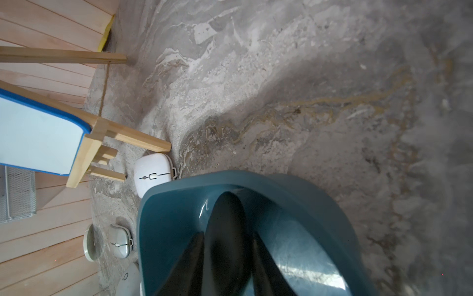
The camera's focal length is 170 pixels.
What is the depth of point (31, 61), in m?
0.237
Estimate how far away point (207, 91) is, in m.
0.179
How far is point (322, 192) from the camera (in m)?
0.109
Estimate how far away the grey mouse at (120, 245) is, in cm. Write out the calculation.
Real size ≈ 6.3 cm
Edge pixels: (120, 226), (120, 258)
Size in the image = 258 − 226 = 32 px
Depth = focal length × real size ÷ size in the image = 170 × 6.3 ÷ 32 = 33.5 cm
